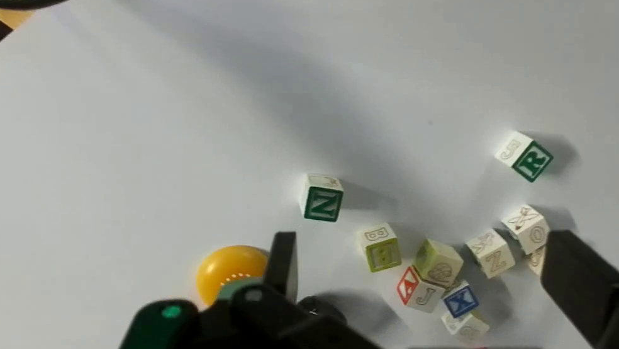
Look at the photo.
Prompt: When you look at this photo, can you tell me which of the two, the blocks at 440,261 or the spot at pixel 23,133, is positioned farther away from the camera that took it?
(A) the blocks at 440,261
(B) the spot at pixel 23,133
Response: A

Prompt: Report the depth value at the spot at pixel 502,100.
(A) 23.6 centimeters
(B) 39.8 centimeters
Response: B

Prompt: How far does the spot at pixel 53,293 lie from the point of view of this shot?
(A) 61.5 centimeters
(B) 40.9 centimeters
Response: B

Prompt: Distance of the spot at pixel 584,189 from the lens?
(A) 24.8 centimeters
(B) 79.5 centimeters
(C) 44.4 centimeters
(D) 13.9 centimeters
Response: C

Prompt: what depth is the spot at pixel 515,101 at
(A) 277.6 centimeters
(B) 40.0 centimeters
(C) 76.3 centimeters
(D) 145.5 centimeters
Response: B

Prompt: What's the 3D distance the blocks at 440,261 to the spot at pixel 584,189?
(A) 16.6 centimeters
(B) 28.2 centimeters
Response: A

